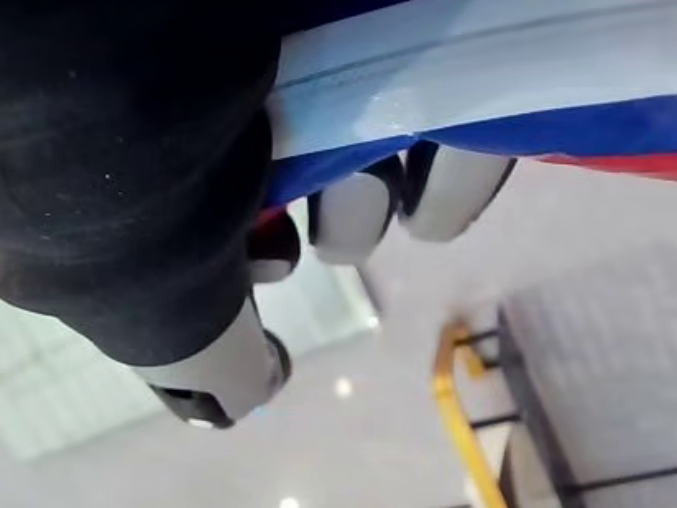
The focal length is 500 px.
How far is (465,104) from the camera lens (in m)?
0.07

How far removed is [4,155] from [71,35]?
1.6 centimetres

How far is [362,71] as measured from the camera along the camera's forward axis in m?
0.07

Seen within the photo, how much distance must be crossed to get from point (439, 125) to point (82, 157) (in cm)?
4.7

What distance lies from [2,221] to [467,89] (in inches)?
2.40

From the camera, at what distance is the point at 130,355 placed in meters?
0.09

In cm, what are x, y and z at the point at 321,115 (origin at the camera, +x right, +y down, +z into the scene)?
(-0.3, -2.0, 7.1)

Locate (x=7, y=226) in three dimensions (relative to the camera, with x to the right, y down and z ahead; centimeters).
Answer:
(-3.9, -0.3, 5.6)

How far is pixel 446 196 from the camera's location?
0.11 m

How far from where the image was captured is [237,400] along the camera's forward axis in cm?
10.7

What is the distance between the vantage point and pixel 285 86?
2.70 inches

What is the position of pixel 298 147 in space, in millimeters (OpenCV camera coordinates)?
(-6, -16, 75)

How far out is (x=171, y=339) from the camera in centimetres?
8.2

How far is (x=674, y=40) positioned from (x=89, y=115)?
6.6 cm

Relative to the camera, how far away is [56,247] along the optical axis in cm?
6.1

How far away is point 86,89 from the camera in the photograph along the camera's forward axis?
4.5 centimetres
